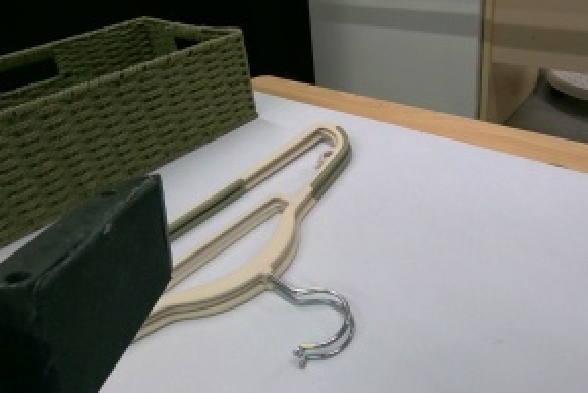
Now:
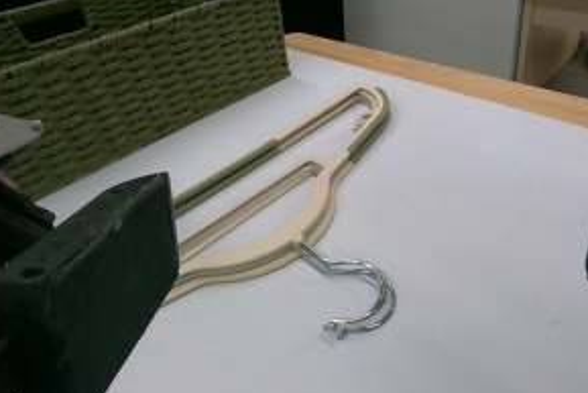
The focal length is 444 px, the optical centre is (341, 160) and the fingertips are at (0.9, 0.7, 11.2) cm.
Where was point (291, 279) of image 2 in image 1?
[259, 310]
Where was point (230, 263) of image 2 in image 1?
[200, 299]
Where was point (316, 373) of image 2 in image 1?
out of view
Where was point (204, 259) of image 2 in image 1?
[174, 296]
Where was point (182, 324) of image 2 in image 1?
[150, 361]
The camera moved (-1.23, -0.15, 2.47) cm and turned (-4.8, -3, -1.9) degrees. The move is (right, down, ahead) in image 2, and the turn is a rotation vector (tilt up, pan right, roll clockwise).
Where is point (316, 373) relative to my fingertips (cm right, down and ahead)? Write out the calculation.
Same point in image 1: out of view, so can't triangulate
Depth ≈ 24.5 cm
Right of the camera = (x − centre x) × depth / focal length = (316 − 341) × 24.5 / 444 = -1.4 cm
Down from the camera = (y − centre y) × depth / focal length = (373 − 160) × 24.5 / 444 = 11.8 cm
Offset = (right, down, depth) − fingertips = (-1.4, 11.8, 24.5) − (0.9, 0.7, 11.2) = (-2.3, 11.1, 13.3) cm
Would the fingertips close on that exact spot? no
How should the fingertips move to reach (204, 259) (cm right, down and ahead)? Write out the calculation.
Same point in image 1: (174, 296)
Lens distortion: small, but the shift is too small to rely on once the turn is undone
Depth ≈ 31.8 cm
Right of the camera = (x − centre x) × depth / focal length = (204 − 341) × 31.8 / 444 = -9.8 cm
Down from the camera = (y − centre y) × depth / focal length = (259 − 160) × 31.8 / 444 = 7.1 cm
Offset = (right, down, depth) − fingertips = (-9.8, 7.1, 31.8) − (0.9, 0.7, 11.2) = (-10.7, 6.4, 20.6) cm
Would the fingertips close on that exact spot? no
